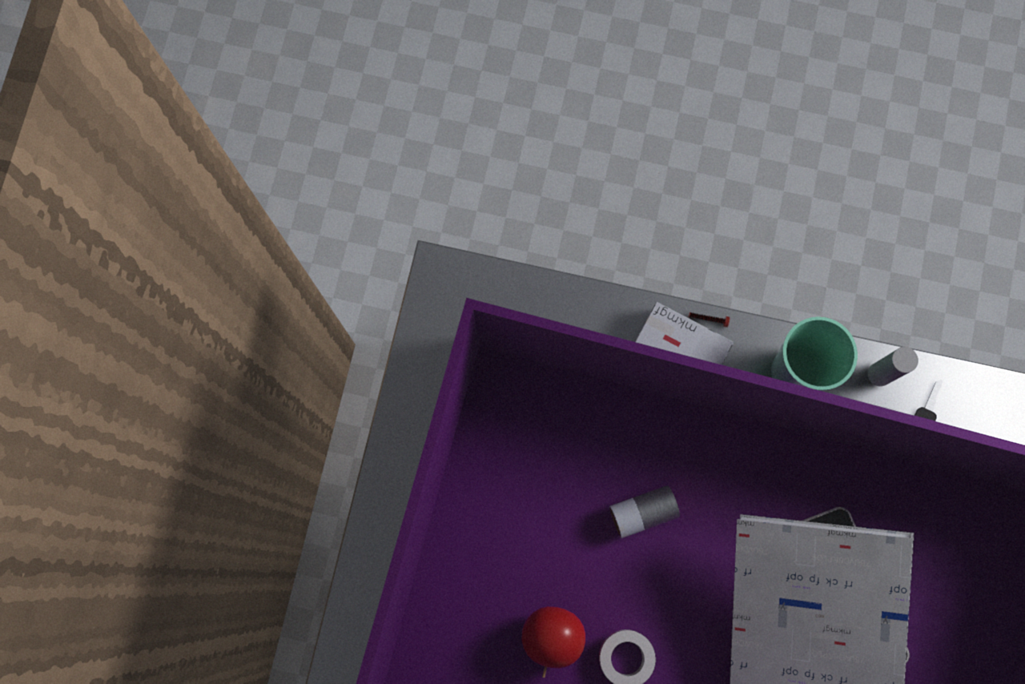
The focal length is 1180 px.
How much deeper does pixel (354,625) sit in the image than pixel (16,190)?
(a) 1.082 m (b) 0.670 m (c) 0.415 m
(c)
How much deeper does the cylinder at pixel (893,366) sit in the image than pixel (26,34)?
(a) 0.199 m (b) 0.384 m
(b)
Estimate depth: the battery at pixel (645,511).
(a) 1.139 m (b) 2.189 m
(a)
In this picture, how far from the camera is the cup at pixel (816,355)?
(a) 0.843 m (b) 1.187 m
(b)
Is pixel (988,240) less than 4 m from the camera?
(a) No (b) Yes
(b)
distance from camera to pixel (542,402)?
(a) 0.225 m (b) 1.194 m (c) 0.393 m (d) 0.685 m
(b)
Would you say pixel (725,299) lies more than 2.7 m from where the camera is?
(a) Yes (b) No
(b)
